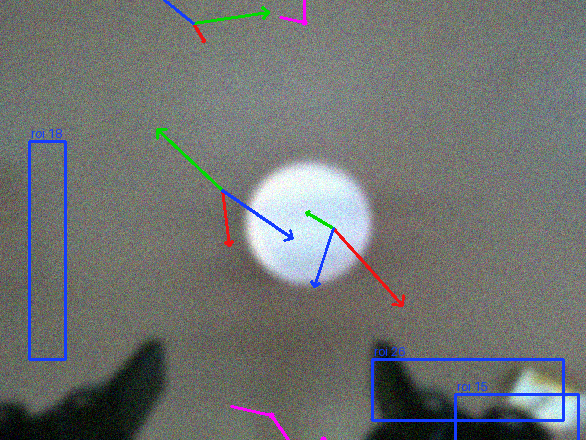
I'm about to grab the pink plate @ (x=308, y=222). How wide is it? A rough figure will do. 186 millimeters
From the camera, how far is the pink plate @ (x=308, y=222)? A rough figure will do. 546 millimeters
